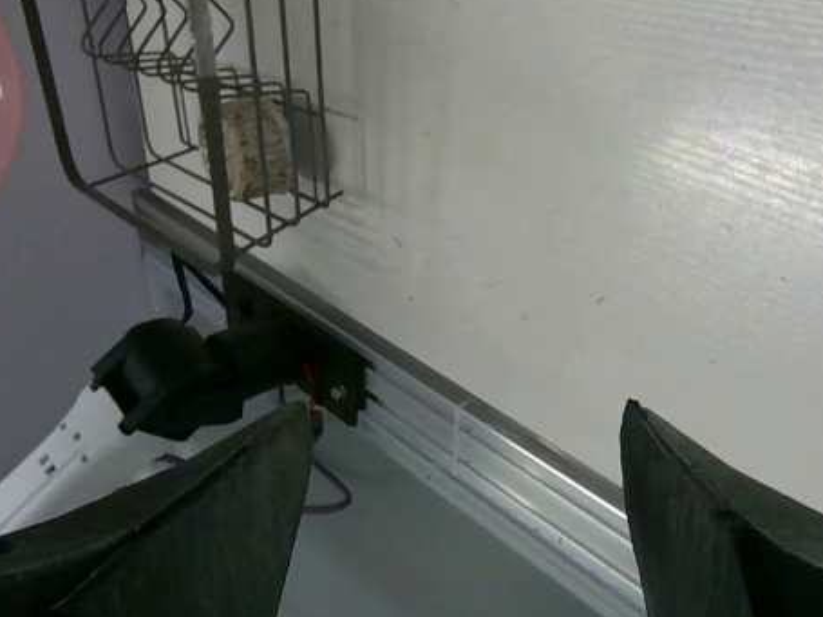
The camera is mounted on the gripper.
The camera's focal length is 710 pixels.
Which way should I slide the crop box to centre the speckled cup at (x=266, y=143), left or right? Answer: left
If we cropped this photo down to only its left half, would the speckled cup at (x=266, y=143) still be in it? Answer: yes
